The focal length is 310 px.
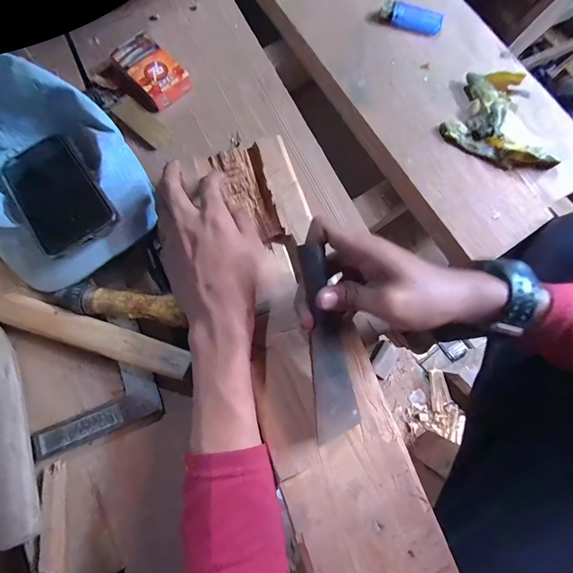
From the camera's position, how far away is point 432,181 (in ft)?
1.206

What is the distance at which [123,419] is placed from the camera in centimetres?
29.8

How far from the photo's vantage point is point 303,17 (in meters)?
0.411

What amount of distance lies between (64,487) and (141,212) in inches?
10.64

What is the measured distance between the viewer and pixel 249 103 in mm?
380

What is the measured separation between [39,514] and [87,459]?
0.177ft

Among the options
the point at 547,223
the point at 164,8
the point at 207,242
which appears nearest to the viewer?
the point at 207,242

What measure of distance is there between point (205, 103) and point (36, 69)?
0.544 feet

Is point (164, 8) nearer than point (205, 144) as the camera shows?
No

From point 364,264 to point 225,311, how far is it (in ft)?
0.387

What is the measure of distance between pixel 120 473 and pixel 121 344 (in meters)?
0.120

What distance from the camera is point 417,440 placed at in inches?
37.43

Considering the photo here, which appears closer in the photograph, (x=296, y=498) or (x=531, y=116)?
(x=296, y=498)

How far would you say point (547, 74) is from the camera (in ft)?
3.890

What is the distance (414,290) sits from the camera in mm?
224

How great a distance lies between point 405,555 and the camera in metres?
0.264

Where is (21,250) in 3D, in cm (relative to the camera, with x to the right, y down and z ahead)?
(-26.6, -3.6, 31.6)

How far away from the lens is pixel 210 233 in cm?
26.7

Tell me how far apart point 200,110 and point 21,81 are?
177 millimetres

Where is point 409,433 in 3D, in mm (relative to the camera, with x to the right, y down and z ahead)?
(377, 450, 960)

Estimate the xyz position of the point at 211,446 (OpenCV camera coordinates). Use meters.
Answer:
(-0.059, 0.125, 0.245)

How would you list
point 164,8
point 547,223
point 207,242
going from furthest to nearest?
point 164,8 → point 547,223 → point 207,242
